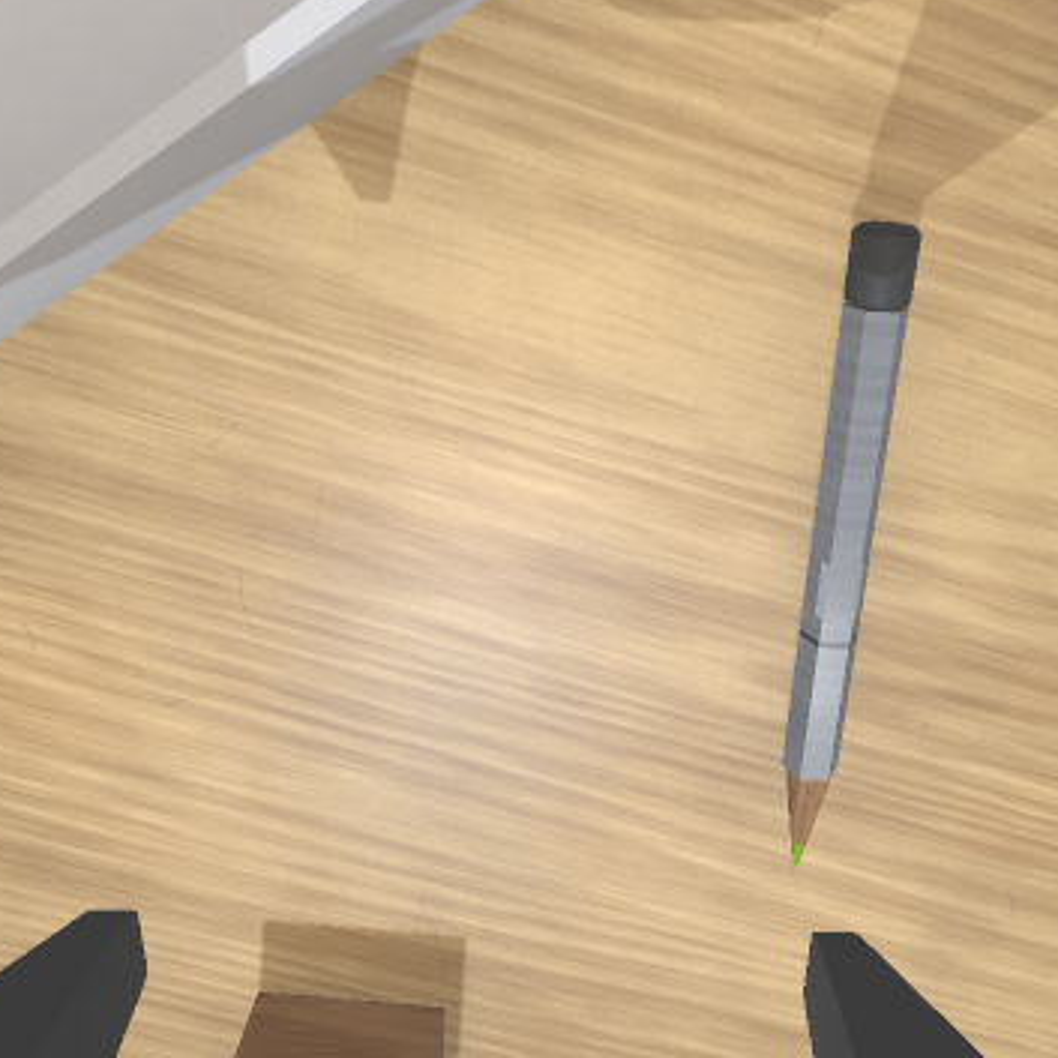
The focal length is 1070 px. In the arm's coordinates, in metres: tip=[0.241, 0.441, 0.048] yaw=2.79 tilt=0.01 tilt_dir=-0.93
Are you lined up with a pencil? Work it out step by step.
Pencil: pixel (846, 508)
Spot straight below the gripper: (532, 543)
Offset right in the image ≈ 0.055 m
Offset up in the image ≈ 0.014 m
Image right, in the arm's axes = (cos(yaw), sin(yaw)) = (cos(2.79), sin(2.79)) = (-0.939, 0.344)
Image up, in the arm's axes = (-sin(yaw), cos(yaw)) = (-0.344, -0.939)
Move = offset right * image right + offset up * image up = 0.055 * (-0.939, 0.344) + 0.014 * (-0.344, -0.939) = (-0.056, 0.006) m
Goal = tip + move = (0.241, 0.441) + (-0.056, 0.006) = (0.185, 0.447) m
Length of the move = sqrt((-0.056)^2 + 0.006^2) = 0.056 m
Lined up (within 0.02 m)? 0.056 >= 0.02, so no
